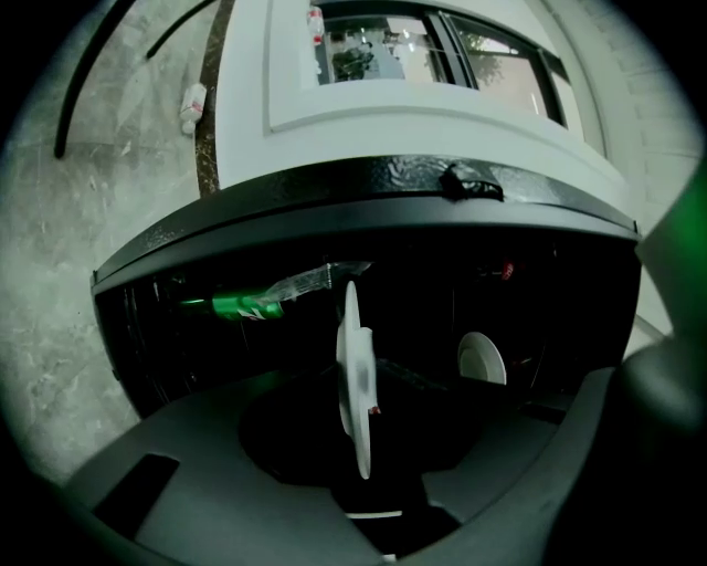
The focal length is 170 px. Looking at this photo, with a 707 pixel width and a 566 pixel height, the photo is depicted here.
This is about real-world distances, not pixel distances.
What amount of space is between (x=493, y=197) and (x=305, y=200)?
84 mm

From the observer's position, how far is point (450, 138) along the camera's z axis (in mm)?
327

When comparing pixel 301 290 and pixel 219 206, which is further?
pixel 301 290

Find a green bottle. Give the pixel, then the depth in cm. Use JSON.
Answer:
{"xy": [245, 306], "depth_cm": 19.3}

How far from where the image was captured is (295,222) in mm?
65

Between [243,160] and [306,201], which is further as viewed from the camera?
[243,160]

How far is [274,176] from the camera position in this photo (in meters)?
0.063

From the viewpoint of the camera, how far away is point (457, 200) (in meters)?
0.061

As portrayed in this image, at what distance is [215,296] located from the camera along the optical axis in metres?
0.199

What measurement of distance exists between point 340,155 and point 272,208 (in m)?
0.401

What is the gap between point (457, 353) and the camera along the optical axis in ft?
1.084

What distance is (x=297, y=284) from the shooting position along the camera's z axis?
11.7 centimetres

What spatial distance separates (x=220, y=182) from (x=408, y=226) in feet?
1.957

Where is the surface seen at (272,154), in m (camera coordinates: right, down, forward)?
(-0.226, -0.342, 0.354)

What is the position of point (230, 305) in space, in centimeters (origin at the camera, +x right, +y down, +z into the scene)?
(-17.4, 3.3, 19.7)

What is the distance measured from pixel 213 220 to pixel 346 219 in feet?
0.217

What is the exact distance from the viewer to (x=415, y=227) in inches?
2.56

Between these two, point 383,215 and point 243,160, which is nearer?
point 383,215
